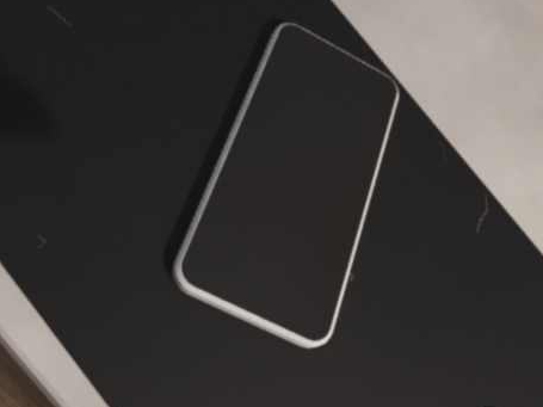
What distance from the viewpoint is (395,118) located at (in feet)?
1.130

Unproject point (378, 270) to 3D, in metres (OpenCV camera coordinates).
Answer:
(0.052, 0.033, 0.306)

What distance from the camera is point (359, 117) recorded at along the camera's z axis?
32.4 cm

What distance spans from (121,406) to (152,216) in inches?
3.17

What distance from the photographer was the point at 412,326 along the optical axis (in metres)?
0.302

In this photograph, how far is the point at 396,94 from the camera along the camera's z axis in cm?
34.0

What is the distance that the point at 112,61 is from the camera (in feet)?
0.949

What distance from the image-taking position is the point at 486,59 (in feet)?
1.294

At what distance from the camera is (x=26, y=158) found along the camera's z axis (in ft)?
0.844

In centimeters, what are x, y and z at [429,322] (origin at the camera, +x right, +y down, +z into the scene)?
(7.7, 5.8, 30.6)

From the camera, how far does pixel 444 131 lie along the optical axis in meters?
0.359
